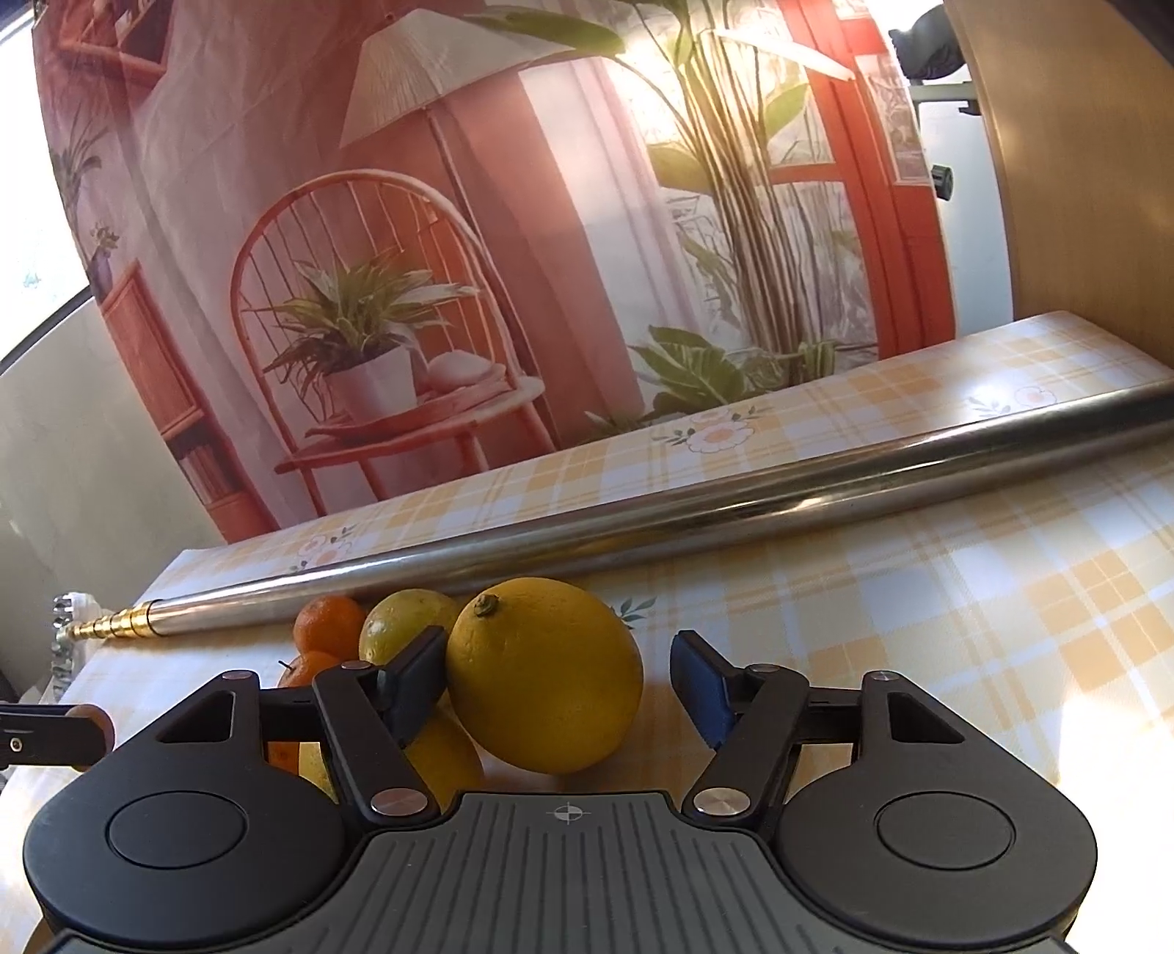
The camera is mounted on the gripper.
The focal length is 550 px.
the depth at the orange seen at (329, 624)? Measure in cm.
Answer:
23.4 cm
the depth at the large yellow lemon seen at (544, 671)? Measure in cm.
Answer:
11.8 cm
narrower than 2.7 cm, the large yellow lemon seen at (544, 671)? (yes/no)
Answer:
no
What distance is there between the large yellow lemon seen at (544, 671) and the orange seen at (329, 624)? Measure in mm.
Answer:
155 mm
